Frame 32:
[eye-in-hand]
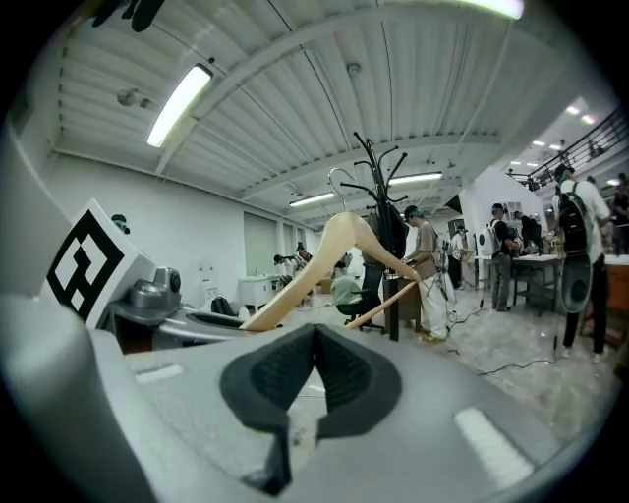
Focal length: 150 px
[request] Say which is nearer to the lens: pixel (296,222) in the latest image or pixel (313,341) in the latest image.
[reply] Pixel (313,341) in the latest image
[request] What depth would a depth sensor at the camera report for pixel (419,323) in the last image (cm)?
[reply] About 162 cm
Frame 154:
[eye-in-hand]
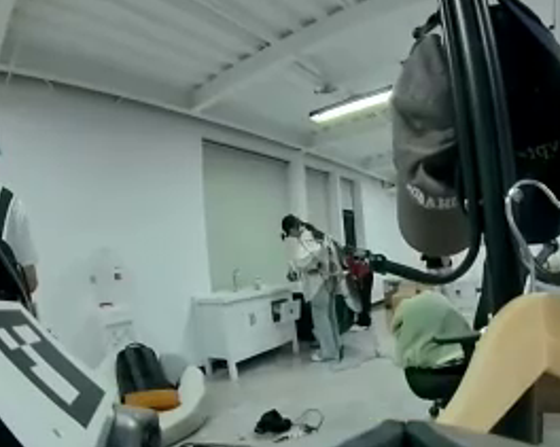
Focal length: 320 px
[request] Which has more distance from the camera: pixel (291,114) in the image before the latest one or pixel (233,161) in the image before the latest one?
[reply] Pixel (233,161) in the image before the latest one
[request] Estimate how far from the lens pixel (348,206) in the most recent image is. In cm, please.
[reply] About 497 cm
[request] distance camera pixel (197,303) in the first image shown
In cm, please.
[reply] About 228 cm
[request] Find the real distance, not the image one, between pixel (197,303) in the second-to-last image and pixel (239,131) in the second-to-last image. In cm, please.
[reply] About 299 cm
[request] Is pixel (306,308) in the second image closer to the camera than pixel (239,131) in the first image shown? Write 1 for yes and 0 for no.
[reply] 0
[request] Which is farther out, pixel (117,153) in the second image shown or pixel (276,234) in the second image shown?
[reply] Pixel (276,234) in the second image shown
